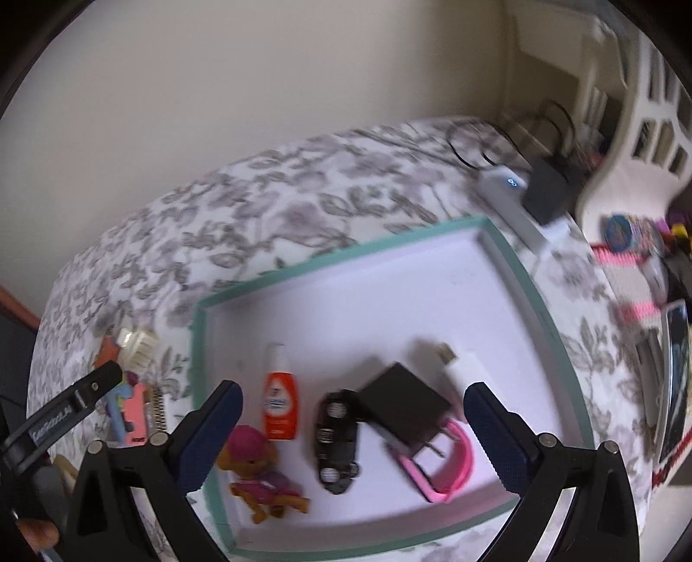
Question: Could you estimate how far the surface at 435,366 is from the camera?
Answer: 19.6 cm

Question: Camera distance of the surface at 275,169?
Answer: 36.1 cm

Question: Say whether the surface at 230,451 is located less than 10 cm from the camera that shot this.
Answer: no

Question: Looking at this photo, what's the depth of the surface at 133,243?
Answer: 36.9 cm

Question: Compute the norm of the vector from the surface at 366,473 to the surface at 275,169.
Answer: 40.5 cm

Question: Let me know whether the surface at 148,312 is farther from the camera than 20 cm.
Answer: yes

